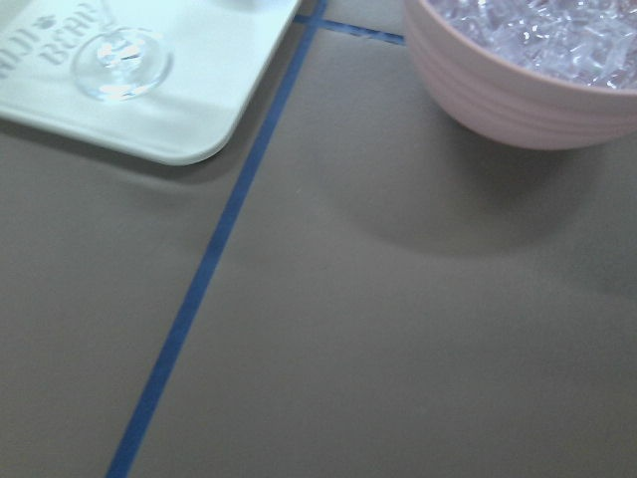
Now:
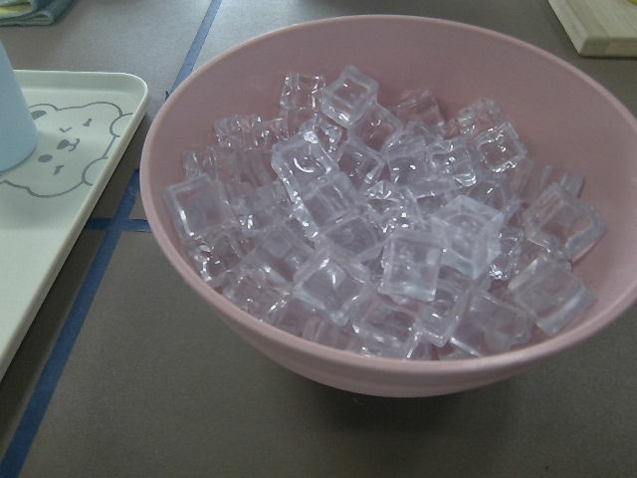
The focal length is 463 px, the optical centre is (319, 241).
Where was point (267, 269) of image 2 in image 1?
moved
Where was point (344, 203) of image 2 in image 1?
moved
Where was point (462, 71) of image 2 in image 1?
out of view
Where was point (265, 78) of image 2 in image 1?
out of view
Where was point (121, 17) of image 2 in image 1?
out of view
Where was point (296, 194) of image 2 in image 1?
moved
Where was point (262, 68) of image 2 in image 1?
out of view
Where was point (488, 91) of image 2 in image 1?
out of view
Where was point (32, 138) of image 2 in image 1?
out of view
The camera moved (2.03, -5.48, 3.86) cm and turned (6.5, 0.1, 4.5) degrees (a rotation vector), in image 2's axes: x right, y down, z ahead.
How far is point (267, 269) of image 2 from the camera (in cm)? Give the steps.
In image 1: it moved, so can't triangulate
Depth ≈ 17.9 cm
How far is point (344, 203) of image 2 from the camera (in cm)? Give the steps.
In image 1: it moved, so can't triangulate
Depth ≈ 20.4 cm
